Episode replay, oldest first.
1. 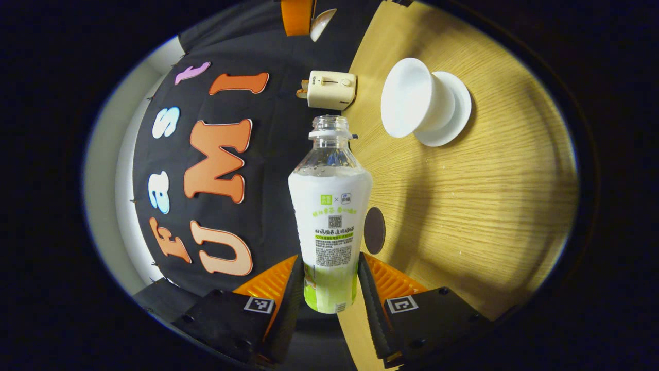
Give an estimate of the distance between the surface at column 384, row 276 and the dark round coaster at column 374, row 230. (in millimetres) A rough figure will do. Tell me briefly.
Estimated: 231 mm.
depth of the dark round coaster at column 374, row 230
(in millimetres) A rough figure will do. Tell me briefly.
Depth: 321 mm.
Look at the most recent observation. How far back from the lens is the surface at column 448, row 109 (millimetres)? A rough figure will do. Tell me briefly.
Maybe 107 mm.
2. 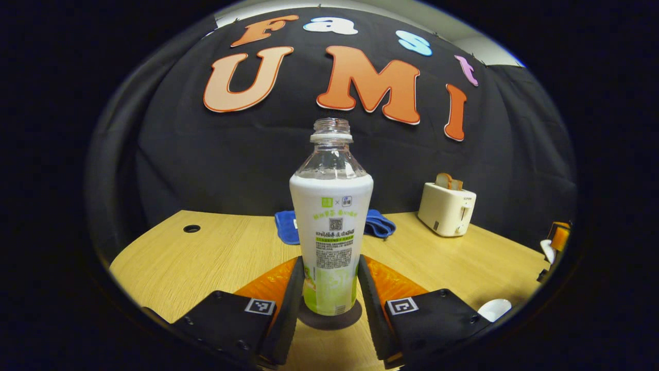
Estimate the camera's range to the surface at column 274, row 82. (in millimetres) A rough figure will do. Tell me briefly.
Its depth is about 369 mm.
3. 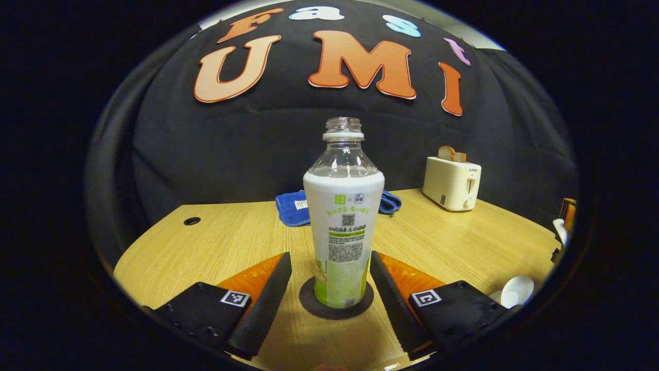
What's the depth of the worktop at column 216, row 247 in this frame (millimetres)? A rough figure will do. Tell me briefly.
Roughly 243 mm.
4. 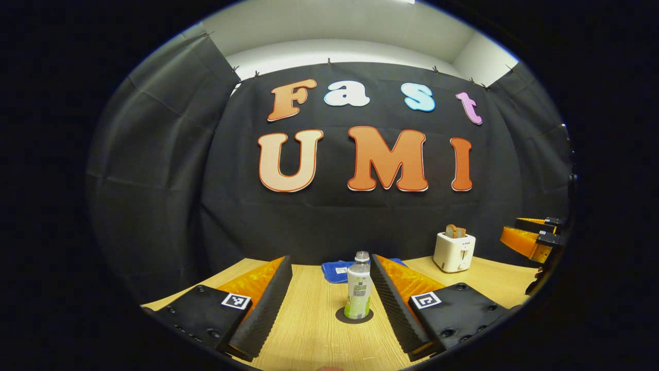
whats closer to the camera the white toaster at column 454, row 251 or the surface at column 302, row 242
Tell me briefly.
Should be the white toaster at column 454, row 251.
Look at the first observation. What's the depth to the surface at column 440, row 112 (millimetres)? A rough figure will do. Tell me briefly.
108 mm.
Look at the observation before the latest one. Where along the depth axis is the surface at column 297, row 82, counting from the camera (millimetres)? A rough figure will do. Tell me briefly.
Approximately 357 mm.
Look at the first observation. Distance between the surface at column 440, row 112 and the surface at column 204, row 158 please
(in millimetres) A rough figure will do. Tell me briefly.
About 732 mm.
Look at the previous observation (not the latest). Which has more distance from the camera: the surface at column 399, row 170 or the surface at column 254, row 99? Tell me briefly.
The surface at column 399, row 170 is deeper.
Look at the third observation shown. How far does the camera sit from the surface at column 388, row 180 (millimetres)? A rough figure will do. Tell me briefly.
Around 533 mm.
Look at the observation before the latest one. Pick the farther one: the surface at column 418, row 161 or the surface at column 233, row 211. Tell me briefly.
The surface at column 418, row 161 is deeper.
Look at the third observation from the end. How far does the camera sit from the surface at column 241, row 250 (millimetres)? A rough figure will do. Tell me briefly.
I'd estimate 298 mm.
